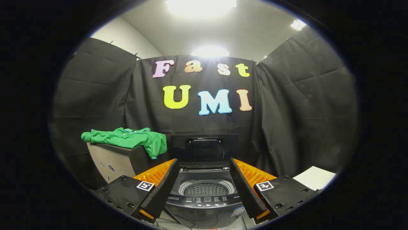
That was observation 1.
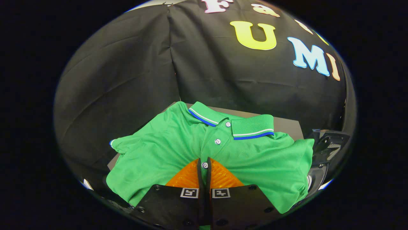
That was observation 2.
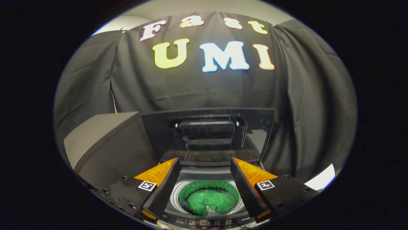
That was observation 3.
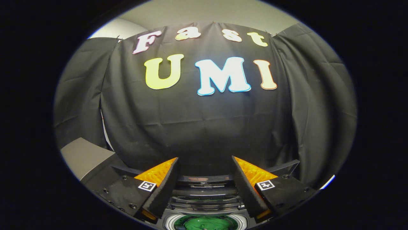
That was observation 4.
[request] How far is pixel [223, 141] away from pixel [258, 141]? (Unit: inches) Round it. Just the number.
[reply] 11
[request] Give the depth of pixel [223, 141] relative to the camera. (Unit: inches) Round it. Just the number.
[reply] 29
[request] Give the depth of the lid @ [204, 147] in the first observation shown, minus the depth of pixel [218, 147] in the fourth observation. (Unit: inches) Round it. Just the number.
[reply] -9
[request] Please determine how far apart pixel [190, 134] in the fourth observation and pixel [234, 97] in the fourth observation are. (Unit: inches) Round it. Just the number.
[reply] 17
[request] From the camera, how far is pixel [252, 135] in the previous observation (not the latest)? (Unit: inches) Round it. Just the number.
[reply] 10
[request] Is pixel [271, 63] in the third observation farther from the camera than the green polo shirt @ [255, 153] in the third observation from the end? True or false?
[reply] True.
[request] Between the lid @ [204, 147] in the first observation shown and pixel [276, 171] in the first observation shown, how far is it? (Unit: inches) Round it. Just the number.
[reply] 33
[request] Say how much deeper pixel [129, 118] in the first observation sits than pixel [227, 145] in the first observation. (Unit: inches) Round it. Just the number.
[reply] 17
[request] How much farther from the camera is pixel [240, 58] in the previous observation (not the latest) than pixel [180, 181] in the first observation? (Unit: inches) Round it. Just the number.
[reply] 6
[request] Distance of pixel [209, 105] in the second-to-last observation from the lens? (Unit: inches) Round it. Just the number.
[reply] 33
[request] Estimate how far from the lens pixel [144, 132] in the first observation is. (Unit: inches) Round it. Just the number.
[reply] 17
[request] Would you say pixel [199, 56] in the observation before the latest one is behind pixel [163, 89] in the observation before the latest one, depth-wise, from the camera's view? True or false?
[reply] False.
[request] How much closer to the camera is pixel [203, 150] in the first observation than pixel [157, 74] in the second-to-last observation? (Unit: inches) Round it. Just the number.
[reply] 9
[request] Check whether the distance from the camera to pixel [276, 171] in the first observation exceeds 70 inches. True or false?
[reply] False.
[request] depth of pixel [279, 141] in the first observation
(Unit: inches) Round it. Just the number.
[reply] 32
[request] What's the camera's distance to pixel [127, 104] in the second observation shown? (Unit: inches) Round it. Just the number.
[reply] 19
